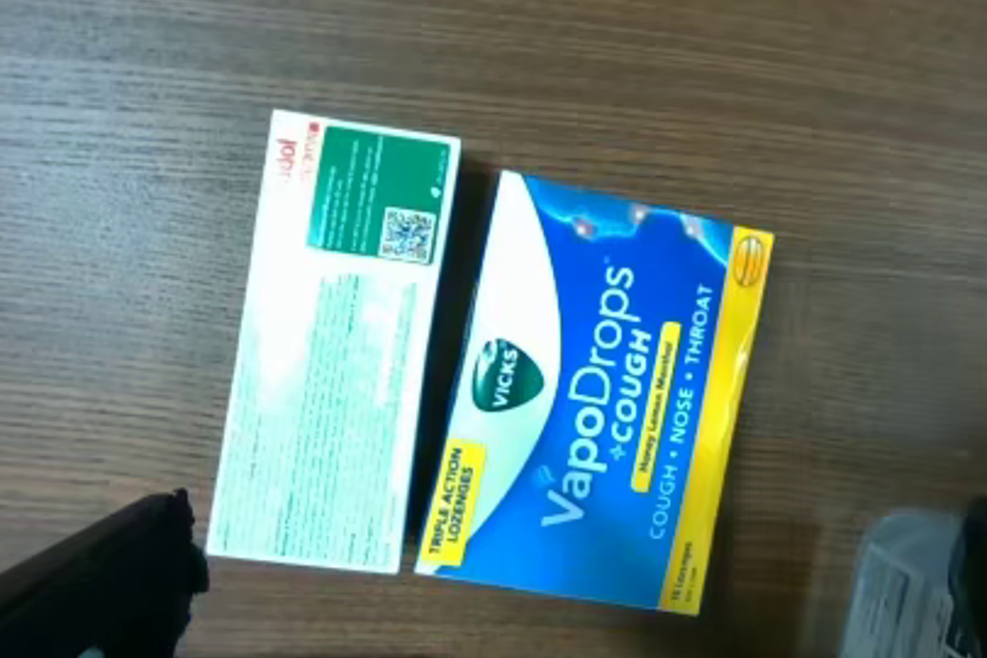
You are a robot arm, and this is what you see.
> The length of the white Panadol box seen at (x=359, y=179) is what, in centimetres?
11.8 centimetres.
